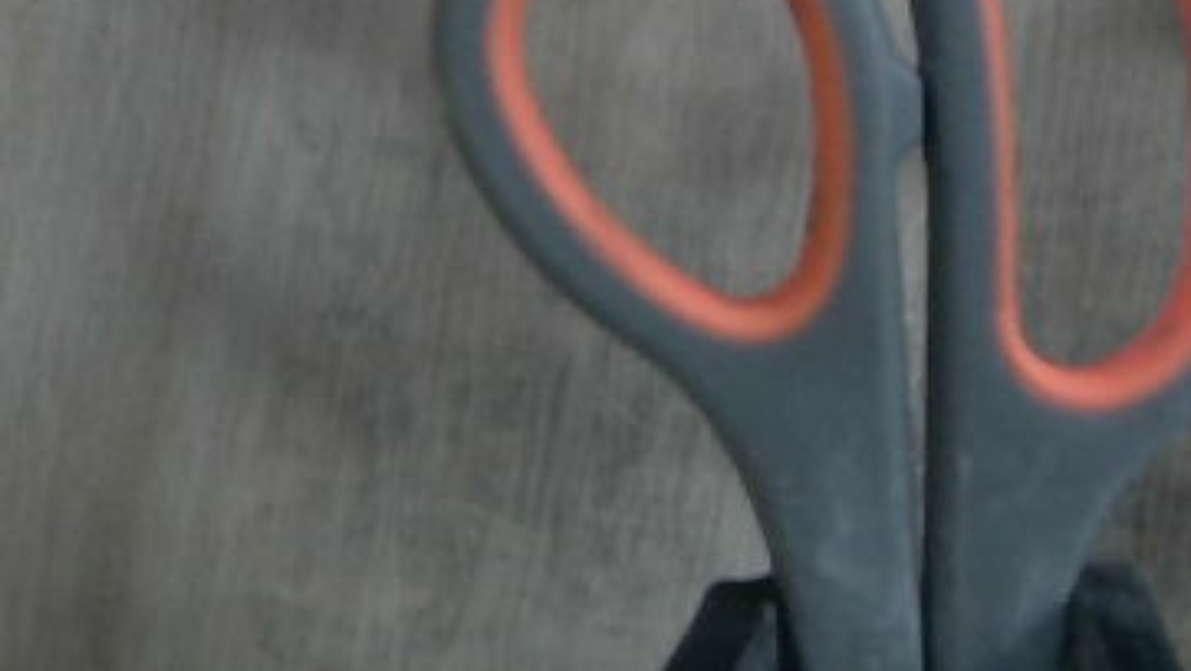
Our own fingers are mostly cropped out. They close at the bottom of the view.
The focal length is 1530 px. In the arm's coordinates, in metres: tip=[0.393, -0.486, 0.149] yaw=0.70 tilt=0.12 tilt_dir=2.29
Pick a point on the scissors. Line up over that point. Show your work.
Scissors: pixel (926, 610)
Where the gripper would land: (910, 664)
Gap right in the image ≈ 0.000 m
Gap up in the image ≈ 0.011 m
Image right, in the arm's axes = (cos(yaw), sin(yaw)) = (cos(0.70), sin(0.70)) = (0.765, 0.644)
Image up, in the arm's axes = (-sin(yaw), cos(yaw)) = (-0.644, 0.765)
Move = gap right × image right + gap up × image up = 0.000 × (0.765, 0.644) + 0.011 × (-0.644, 0.765) = (-0.007, 0.008) m
New position = tip + move = (0.393, -0.486) + (-0.007, 0.008) = (0.386, -0.478) m
Length of the move = √((-0.007)² + 0.008²) = 0.011 m
Already lined up (within 0.02 m)? 0.011 < 0.02, so yes
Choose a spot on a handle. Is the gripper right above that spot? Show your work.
Handle: pixel (1034, 435)
Where the gripper would land: (910, 664)
Gap right in the image ≈ 0.011 m
Gap up in the image ≈ 0.027 m
Image right, in the arm's axes = (cos(yaw), sin(yaw)) = (cos(0.70), sin(0.70)) = (0.765, 0.644)
Image up, in the arm's axes = (-sin(yaw), cos(yaw)) = (-0.644, 0.765)
Move = gap right × image right + gap up × image up = 0.011 × (0.765, 0.644) + 0.027 × (-0.644, 0.765) = (-0.009, 0.028) m
New position = tip + move = (0.393, -0.486) + (-0.009, 0.028) = (0.384, -0.458) m
Length of the move = √((-0.009)² + 0.028²) = 0.029 m
Lined up (within 0.02 m)? 0.029 ≥ 0.02, so no
